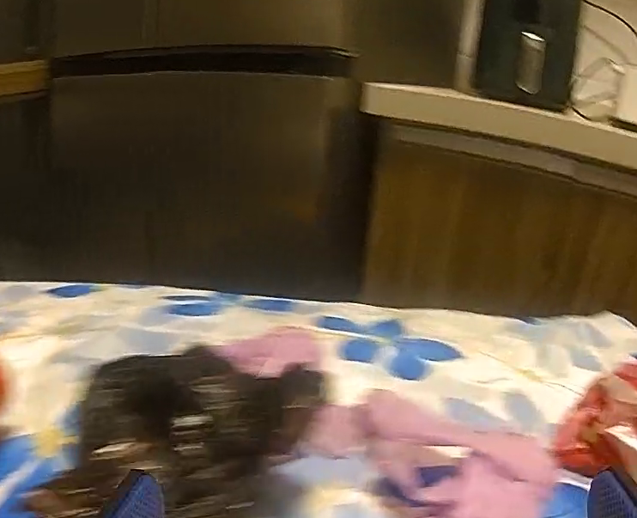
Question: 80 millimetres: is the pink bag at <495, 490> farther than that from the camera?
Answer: yes

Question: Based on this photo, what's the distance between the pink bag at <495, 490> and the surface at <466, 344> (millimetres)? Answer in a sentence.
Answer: The actual distance between the pink bag at <495, 490> and the surface at <466, 344> is close to 203 millimetres.

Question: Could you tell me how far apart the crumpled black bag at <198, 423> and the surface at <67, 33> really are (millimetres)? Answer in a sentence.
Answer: Measured in 3D, the distance from the crumpled black bag at <198, 423> to the surface at <67, 33> is 1069 millimetres.

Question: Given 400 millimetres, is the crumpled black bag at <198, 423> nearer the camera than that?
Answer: yes

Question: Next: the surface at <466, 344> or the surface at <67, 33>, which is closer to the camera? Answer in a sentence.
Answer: From the camera's viewpoint, the closer of the surface at <466, 344> and the surface at <67, 33> is the surface at <466, 344>.

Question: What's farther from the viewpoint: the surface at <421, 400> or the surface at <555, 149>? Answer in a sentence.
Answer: Between the surface at <555, 149> and the surface at <421, 400>, the one that lies farther from the camera is the surface at <555, 149>.

